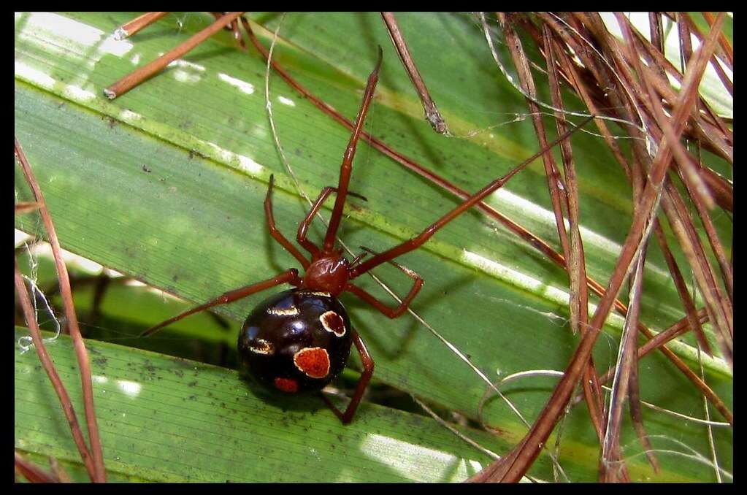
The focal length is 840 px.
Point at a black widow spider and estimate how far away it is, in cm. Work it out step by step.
Pixel: (314, 308)
Edges: (258, 380), (590, 118)
Apparent span = sqrt((590 - 258)^2 + (380 - 118)^2) = 423 px
Real span: about 3.3 cm
Distance = focal length * real span / apparent span = 840 * 3.3 / 423 = 6.6 cm
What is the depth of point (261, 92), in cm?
7.3
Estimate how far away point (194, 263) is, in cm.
6.9
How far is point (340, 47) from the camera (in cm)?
7.5
